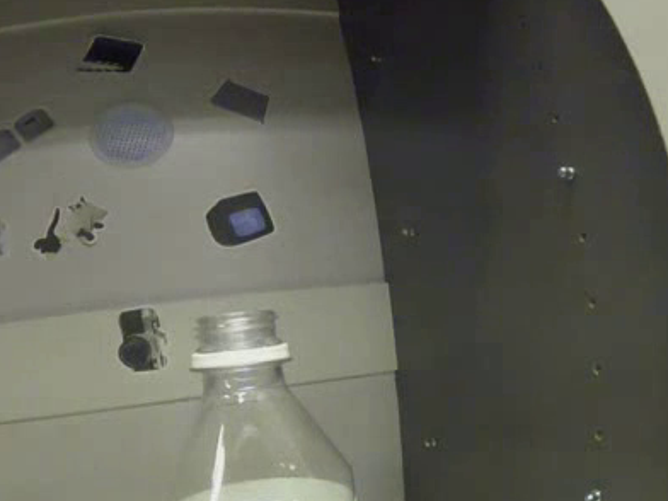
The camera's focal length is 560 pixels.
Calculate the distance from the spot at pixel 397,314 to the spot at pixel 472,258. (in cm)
About 11.2 cm.
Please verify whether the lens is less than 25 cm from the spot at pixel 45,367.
No.
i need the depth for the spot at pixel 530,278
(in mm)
About 261 mm.
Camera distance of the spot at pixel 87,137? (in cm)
About 38.7 cm.
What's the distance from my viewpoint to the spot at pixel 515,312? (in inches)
About 10.8 in.
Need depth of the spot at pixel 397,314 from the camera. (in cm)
About 40.6 cm.
